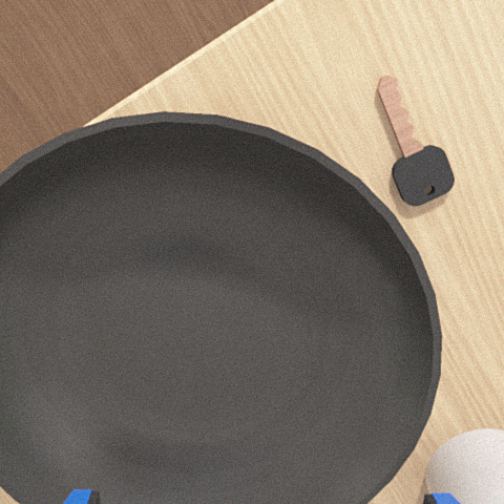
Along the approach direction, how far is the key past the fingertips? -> Around 8.7 cm to go.
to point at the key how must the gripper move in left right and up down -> Approximately 6.3 cm to the right and 7.7 cm up.
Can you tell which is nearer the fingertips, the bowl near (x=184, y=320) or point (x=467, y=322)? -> My pick is the bowl.
